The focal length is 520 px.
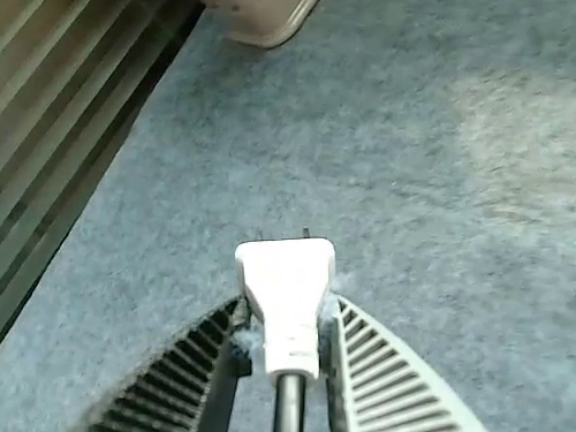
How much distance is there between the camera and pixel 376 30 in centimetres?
28.6

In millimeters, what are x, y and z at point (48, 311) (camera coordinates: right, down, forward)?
(-148, 59, 321)

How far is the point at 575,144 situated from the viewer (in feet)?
0.643

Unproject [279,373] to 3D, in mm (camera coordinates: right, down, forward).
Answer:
(-2, 33, 109)

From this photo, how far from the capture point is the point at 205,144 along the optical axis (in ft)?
1.042

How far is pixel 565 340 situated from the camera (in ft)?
0.547

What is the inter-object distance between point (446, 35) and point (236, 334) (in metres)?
0.201

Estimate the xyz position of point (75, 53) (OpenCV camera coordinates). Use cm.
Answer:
(-15.5, -11.8, 38.1)

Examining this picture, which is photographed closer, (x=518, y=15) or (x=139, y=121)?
(x=518, y=15)

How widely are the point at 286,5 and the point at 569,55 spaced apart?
167mm

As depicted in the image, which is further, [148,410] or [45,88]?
[45,88]

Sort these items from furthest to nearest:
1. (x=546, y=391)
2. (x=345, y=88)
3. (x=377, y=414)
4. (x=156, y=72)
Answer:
(x=156, y=72) → (x=345, y=88) → (x=546, y=391) → (x=377, y=414)

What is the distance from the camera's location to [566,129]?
7.90 inches

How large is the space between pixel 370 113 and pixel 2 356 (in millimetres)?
269

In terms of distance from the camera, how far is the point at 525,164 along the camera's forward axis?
0.203 m

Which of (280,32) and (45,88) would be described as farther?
(45,88)

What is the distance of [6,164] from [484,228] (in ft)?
1.075

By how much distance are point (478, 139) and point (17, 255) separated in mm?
335

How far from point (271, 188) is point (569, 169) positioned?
13.5 cm

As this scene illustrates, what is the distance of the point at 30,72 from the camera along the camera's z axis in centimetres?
36.5

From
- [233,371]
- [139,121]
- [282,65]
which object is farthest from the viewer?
[139,121]

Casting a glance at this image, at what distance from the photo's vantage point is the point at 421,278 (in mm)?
202

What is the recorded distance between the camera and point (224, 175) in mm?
295
